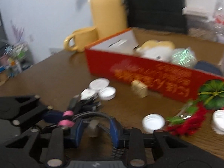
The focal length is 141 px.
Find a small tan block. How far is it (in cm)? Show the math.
Pixel: (140, 87)
Edge pixels: (131, 81), (147, 94)
Size in pixels = sqrt((147 - 131)**2 + (94 - 81)**2) = 21 px
Real size ~ 3.8 cm
Distance = focal length * real size / size in pixels = 141 * 3.8 / 21 = 25.5 cm
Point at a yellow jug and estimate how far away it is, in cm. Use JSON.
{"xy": [108, 10], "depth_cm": 46.6}
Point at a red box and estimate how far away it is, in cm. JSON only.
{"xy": [153, 74], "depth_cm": 23.0}
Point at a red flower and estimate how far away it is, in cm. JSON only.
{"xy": [189, 122], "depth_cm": 14.4}
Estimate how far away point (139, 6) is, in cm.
51.1
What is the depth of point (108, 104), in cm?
25.2
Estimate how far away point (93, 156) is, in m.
0.169
